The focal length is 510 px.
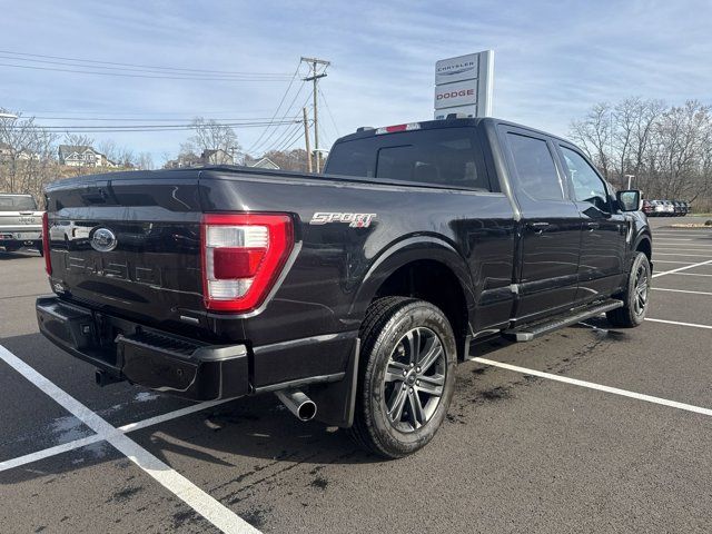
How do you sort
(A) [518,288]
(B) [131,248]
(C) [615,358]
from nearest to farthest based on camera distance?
1. (B) [131,248]
2. (A) [518,288]
3. (C) [615,358]

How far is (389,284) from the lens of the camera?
3197mm

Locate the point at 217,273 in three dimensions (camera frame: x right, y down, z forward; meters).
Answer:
(-0.59, 0.03, 2.18)

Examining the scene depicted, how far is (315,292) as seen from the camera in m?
2.40

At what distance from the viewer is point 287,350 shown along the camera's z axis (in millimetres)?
2355

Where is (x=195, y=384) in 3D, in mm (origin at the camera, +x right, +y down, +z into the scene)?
(-685, 500, 2186)

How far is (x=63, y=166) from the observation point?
117ft

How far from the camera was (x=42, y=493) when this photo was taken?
2611 millimetres

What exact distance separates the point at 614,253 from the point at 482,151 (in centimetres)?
233

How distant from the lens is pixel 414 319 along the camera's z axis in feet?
9.47

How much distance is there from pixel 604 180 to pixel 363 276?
3661 mm

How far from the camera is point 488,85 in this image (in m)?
15.3

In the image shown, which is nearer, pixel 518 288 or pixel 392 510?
pixel 392 510

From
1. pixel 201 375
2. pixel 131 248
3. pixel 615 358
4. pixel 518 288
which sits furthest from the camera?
pixel 615 358

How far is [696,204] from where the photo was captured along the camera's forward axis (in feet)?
226

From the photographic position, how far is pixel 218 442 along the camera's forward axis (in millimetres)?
3164

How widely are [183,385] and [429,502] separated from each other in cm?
132

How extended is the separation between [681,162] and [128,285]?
80.8 meters

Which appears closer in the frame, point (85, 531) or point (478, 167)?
point (85, 531)

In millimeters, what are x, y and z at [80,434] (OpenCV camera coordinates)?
(-1765, 1073, 3289)

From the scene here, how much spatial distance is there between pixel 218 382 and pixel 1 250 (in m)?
18.9

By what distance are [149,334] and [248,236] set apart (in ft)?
2.76

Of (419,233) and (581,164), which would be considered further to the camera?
(581,164)
